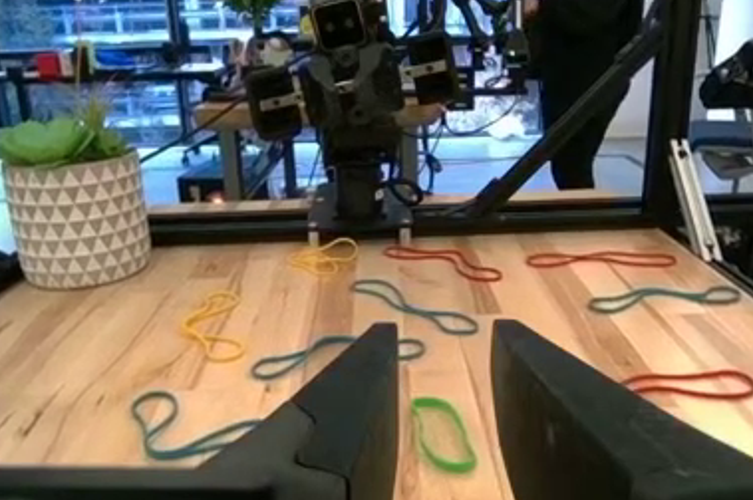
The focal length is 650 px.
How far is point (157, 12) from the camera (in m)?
3.83
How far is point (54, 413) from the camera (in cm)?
44.0
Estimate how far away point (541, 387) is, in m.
0.08
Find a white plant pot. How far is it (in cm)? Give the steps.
Pixel: (76, 203)
Edges: (71, 166), (88, 286)
Size in the image = sqrt((88 - 71)**2 + (286 - 166)**2) = 121 px
Physical size ~ 12.2 cm
Distance from the camera = focal length * physical size / size in the image = 650 * 12.2 / 121 = 65.5 cm
